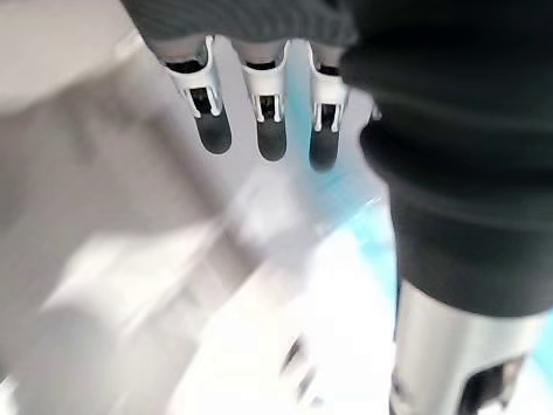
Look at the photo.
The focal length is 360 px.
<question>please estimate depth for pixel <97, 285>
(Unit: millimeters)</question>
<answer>I'd say 538 mm.</answer>
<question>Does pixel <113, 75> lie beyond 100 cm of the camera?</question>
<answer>no</answer>
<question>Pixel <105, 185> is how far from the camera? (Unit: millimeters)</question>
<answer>It's about 563 mm away.</answer>
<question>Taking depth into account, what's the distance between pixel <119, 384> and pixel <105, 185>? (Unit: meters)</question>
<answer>I'd say 0.30 m.</answer>
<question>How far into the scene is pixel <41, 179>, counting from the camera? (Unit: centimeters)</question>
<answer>Pixel <41, 179> sits about 53 cm away.</answer>
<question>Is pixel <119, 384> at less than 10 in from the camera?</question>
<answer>no</answer>
